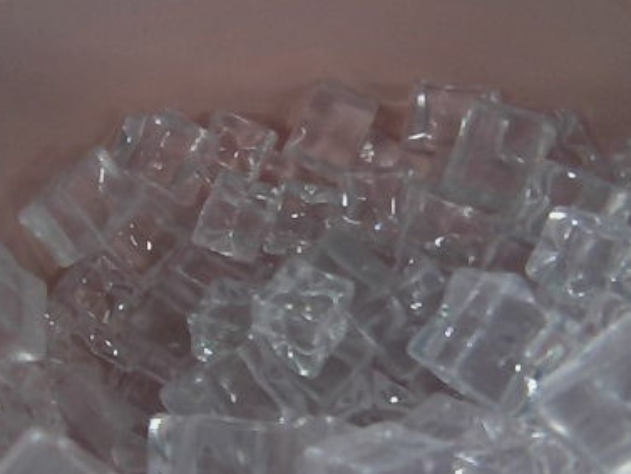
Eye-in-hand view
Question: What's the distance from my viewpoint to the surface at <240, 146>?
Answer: 23.7cm.

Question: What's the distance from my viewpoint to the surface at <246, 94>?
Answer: 24.5cm.

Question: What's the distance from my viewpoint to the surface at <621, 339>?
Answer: 14.9cm.

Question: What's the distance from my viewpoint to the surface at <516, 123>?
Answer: 22.7cm.

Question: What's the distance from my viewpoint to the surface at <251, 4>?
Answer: 23.4cm.

